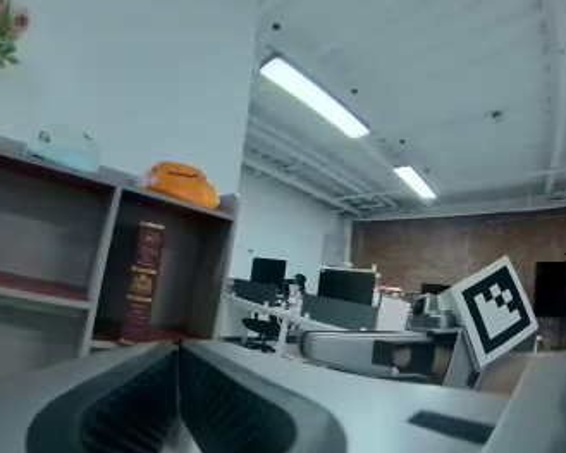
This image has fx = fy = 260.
[request] What's the depth to the spot at column 327, row 19? Use a full sentence.
[reply] In camera coordinates, the spot at column 327, row 19 has a depth of 1.70 m.
[request] Camera distance of the spot at column 391, row 190? Use a full sentence.
[reply] From where the picture was taken, the spot at column 391, row 190 is about 4.88 m away.
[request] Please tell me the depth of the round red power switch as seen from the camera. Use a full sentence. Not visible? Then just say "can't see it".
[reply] can't see it
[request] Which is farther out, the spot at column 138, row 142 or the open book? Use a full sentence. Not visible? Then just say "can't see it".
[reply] can't see it
[request] Where in the image can you see a book? Not visible? Then just say "can't see it".
[reply] column 141, row 281
